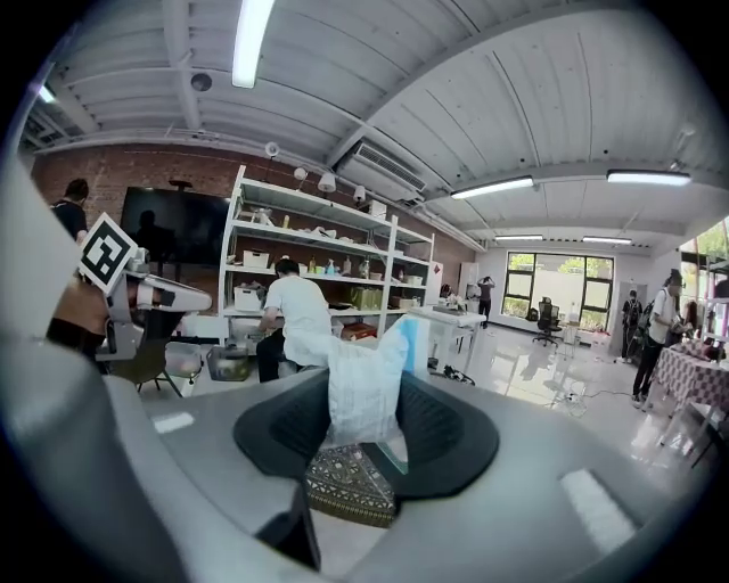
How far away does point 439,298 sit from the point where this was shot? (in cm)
344.0 centimeters
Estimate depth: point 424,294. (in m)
2.998 meters
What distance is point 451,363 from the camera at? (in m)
2.194 meters
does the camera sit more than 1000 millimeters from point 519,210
Yes
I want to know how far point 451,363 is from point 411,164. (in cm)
303.0 centimeters
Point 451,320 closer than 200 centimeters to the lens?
Yes
